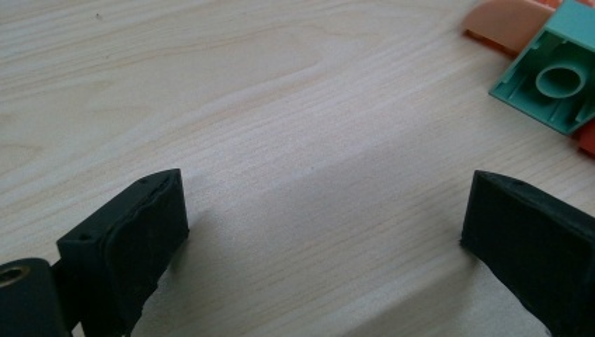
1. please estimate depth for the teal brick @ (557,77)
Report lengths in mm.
109 mm.
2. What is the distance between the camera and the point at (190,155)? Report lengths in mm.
113 mm.
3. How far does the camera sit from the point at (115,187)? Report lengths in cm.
10.8 cm.
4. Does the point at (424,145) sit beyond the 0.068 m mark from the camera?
Yes.
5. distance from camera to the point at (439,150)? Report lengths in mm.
113 mm.
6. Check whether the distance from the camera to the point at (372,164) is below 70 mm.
No.
